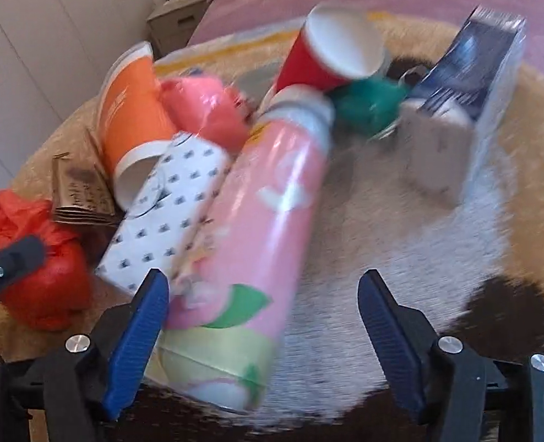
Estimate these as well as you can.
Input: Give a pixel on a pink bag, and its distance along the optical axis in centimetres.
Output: (201, 106), 19 cm
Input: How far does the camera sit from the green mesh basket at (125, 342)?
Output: I can't see the green mesh basket here.
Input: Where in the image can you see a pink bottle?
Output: (262, 233)
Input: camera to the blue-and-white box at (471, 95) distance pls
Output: Around 13 cm.
